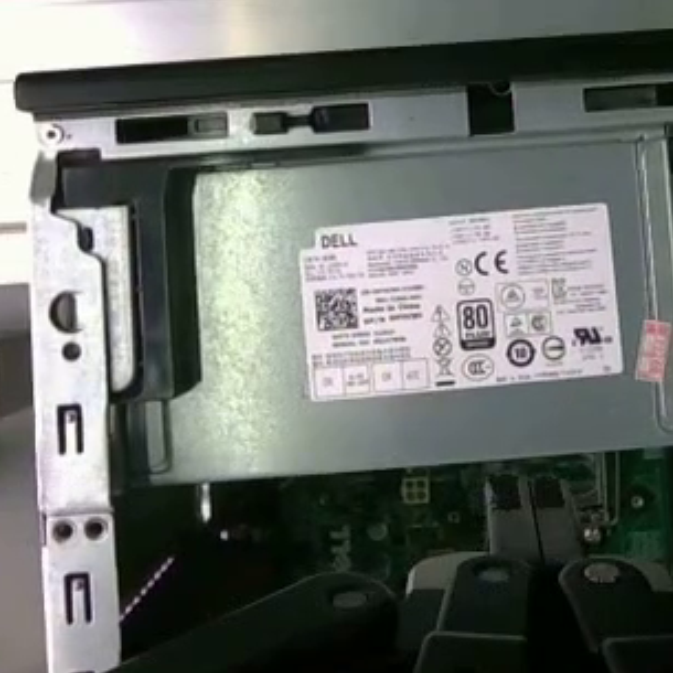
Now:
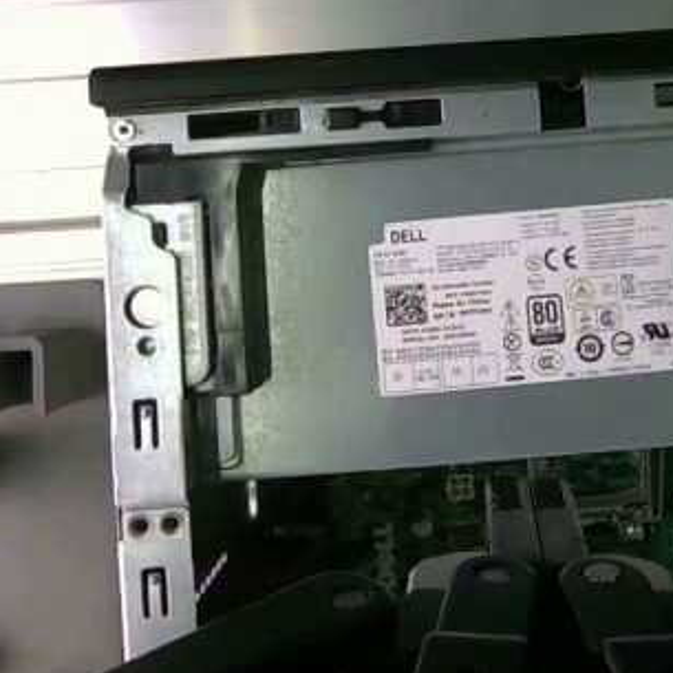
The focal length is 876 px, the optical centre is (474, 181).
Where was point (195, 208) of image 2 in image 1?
[122, 213]
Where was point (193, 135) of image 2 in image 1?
[121, 140]
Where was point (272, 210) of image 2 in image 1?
[203, 215]
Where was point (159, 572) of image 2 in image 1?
[83, 577]
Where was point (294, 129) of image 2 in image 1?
[222, 133]
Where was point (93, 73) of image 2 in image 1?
[19, 78]
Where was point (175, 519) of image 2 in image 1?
[99, 524]
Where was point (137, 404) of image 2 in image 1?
[62, 409]
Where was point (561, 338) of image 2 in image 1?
[492, 343]
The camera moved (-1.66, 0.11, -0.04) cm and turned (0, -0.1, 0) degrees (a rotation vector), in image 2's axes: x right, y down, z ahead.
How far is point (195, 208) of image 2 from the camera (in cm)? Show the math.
In image 1: (122, 213)
Lens distortion: small
Corrected for the turn = (122, 213) rotated by (0, 0.1, 0) degrees = (124, 213)
Parallax in x = 124 - 195 = -71 px
Pixels from centre = 124 - 474 = -350 px
Depth = (focal length * move right - pixels from centre * move ahead) / parallax = (876 * (-1.66) - (-350) * (-0.04)) / (-71) = (-1454.16 - 14) / (-71) = -1468.16 / (-71) = 20.7 cm
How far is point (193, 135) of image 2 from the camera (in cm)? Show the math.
In image 1: (121, 140)
Lens distortion: small
Corrected for the turn = (121, 140) rotated by (0, 0.1, 0) degrees = (123, 140)
Parallax in x = 123 - 193 = -70 px
Pixels from centre = 123 - 474 = -351 px
Depth = (focal length * move right - pixels from centre * move ahead) / parallax = (876 * (-1.66) - (-351) * (-0.04)) / (-70) = (-1454.16 - 14.04) / (-70) = -1468.2 / (-70) = 21.0 cm
